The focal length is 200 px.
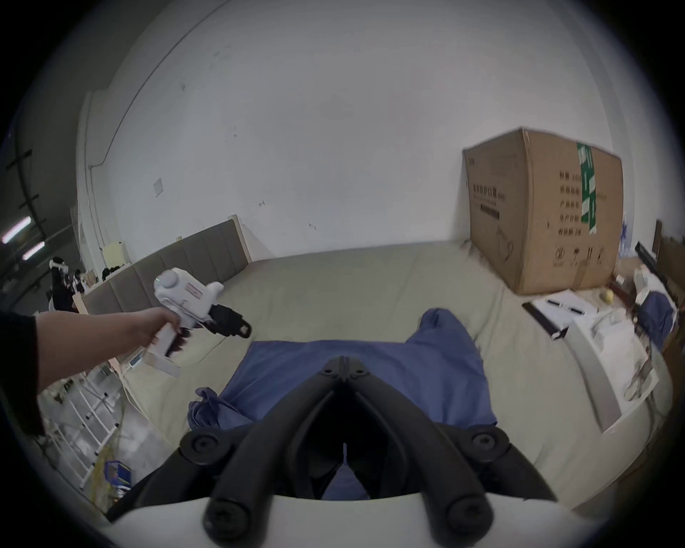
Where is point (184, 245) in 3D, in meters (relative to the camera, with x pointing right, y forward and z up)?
(-0.900, 0.928, 0.163)

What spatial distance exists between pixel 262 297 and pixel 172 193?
1694mm

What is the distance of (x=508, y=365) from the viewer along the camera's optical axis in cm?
29.6

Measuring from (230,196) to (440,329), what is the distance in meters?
1.537

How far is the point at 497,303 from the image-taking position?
18.60 inches

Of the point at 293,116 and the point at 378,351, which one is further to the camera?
the point at 293,116

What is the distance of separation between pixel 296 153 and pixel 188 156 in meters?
1.099

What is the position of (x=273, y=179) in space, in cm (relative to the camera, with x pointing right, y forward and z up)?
(-44.1, 115.8, 60.3)

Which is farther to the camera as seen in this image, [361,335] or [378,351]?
[361,335]

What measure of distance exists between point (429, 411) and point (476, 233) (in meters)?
0.910

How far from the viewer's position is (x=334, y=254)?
1147mm

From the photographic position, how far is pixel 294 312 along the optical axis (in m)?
0.667

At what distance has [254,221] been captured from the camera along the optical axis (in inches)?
52.24

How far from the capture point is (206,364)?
0.483m

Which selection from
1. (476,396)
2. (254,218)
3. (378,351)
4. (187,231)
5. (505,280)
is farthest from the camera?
(187,231)

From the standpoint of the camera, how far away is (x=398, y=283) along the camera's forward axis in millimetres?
700

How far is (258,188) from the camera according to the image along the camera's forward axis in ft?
3.970

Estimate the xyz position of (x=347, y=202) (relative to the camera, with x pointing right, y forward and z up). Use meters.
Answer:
(0.030, 1.109, 0.408)

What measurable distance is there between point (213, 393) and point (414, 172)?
1.180 meters

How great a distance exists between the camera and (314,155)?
1031 millimetres

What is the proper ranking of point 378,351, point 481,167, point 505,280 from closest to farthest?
point 378,351
point 505,280
point 481,167

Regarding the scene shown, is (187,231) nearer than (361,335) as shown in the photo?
No

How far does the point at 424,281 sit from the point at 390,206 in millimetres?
547
